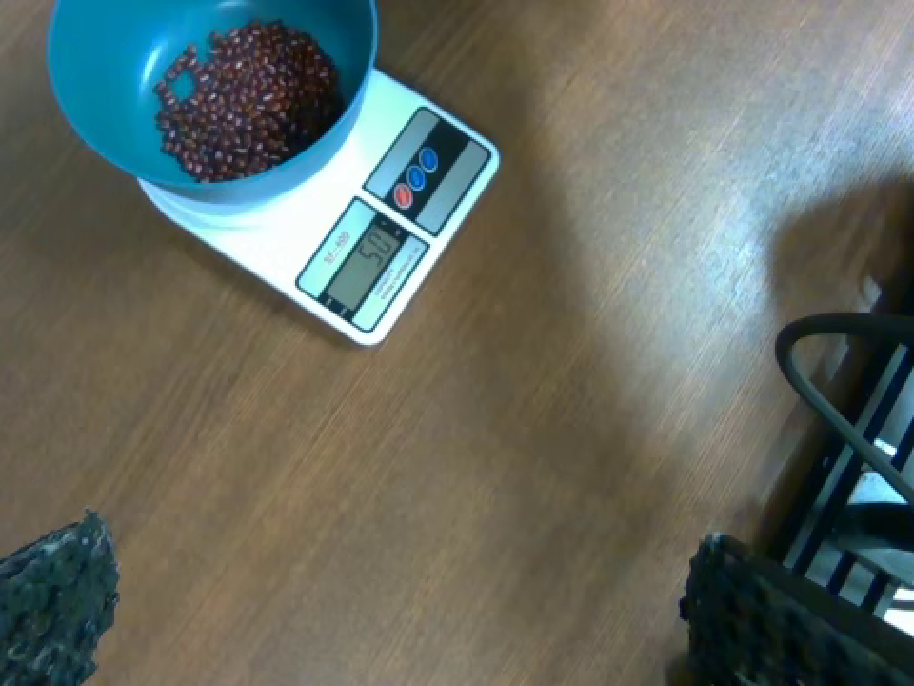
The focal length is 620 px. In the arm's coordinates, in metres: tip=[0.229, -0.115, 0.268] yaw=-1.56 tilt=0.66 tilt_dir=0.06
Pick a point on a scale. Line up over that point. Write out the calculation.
Scale: pixel (341, 241)
Spot straight below the gripper: (428, 495)
Gap right in the image ≈ -0.053 m
Gap up in the image ≈ 0.152 m
Image right, in the arm's axes = (cos(yaw), sin(yaw)) = (cos(-1.56), sin(-1.56)) = (0.011, -1.000)
Image up, in the arm's axes = (-sin(yaw), cos(yaw)) = (1.000, 0.011)
Move = gap right · image right + gap up · image up = -0.053 · (0.011, -1.000) + 0.152 · (1.000, 0.011) = (0.151, 0.055) m
New position = tip + move = (0.229, -0.115) + (0.151, 0.055) = (0.380, -0.060) m
Length of the move = √(0.151² + 0.055²) = 0.161 m
Lined up before moving (within 0.02 m)? 0.161 ≥ 0.02, so no
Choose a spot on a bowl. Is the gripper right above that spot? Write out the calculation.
Bowl: pixel (117, 39)
Spot straight below the gripper: (428, 495)
Gap right in the image ≈ -0.177 m
Gap up in the image ≈ 0.253 m
Image right, in the arm's axes = (cos(yaw), sin(yaw)) = (cos(-1.56), sin(-1.56)) = (0.011, -1.000)
Image up, in the arm's axes = (-sin(yaw), cos(yaw)) = (1.000, 0.011)
Move = gap right · image right + gap up · image up = -0.177 · (0.011, -1.000) + 0.253 · (1.000, 0.011) = (0.251, 0.180) m
New position = tip + move = (0.229, -0.115) + (0.251, 0.180) = (0.480, 0.065) m
Length of the move = √(0.251² + 0.180²) = 0.309 m
Lined up (within 0.02 m)? 0.309 ≥ 0.02, so no
